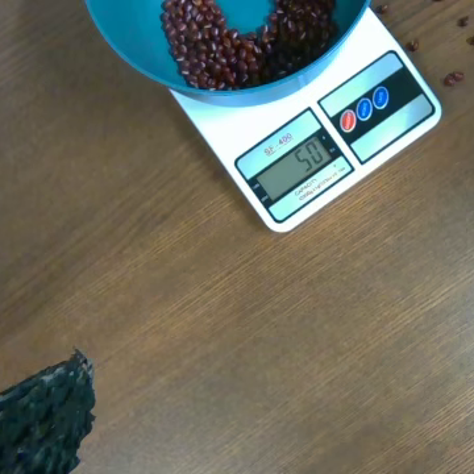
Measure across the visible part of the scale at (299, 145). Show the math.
Real span ≈ 15.3 cm
Edges: (224, 166), (397, 44)
Span in pixels = sqrt((397 - 224)^2 + (166 - 44)^2) = 212 px
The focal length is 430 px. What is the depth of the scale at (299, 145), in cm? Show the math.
Distance from the camera = focal length * real span / span in pixels = 430 * 15.3 / 212 = 31.0 cm
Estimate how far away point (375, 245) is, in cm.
31.6
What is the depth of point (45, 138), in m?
0.333
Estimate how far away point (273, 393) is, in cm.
30.9
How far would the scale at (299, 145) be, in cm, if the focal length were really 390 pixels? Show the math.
Distance from the camera = focal length * real span / span in pixels = 390 * 15.3 / 212 = 28.1 cm
